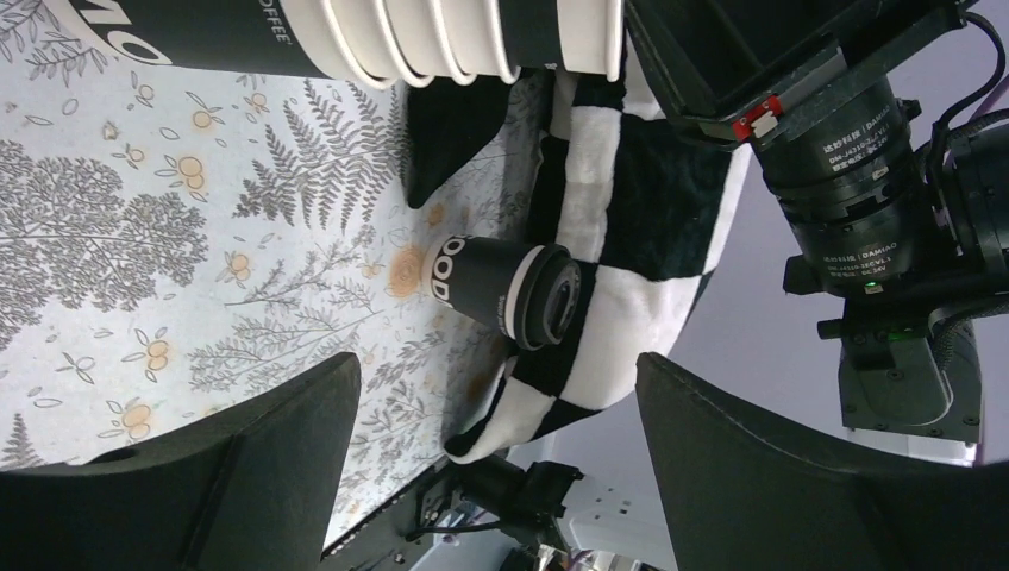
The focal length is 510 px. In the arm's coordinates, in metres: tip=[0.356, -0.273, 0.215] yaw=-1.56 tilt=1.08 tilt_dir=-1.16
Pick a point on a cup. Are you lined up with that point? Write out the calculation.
Cup: pixel (506, 282)
Spot straight below the gripper: (126, 222)
Error right in the image ≈ 0.199 m
Error up in the image ≈ -0.101 m
Image right, in the arm's axes = (cos(yaw), sin(yaw)) = (cos(-1.56), sin(-1.56)) = (0.011, -1.000)
Image up, in the arm's axes = (-sin(yaw), cos(yaw)) = (1.000, 0.011)
Move = error right × image right + error up × image up = 0.199 × (0.011, -1.000) + (-0.101) × (1.000, 0.011) = (-0.099, -0.200) m
Goal = tip + move = (0.356, -0.273) + (-0.099, -0.200) = (0.257, -0.473) m
Length of the move = √((-0.099)² + (-0.200)²) = 0.223 m
Lined up (within 0.02 m)? 0.223 ≥ 0.02, so no
